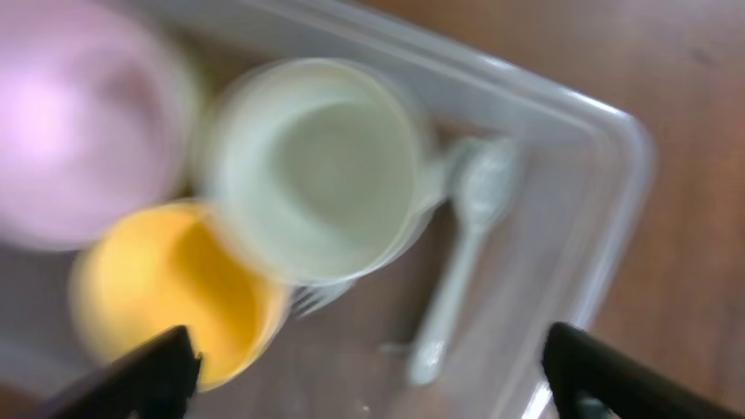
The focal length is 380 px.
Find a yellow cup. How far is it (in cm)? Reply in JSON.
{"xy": [158, 279], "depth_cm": 16.4}
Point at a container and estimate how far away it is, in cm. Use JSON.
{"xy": [327, 374], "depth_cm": 26.2}
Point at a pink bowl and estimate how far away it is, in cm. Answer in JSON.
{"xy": [97, 104], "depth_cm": 19.7}
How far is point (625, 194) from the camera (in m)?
0.229
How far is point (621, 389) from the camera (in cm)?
6.7
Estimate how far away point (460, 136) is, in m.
0.231
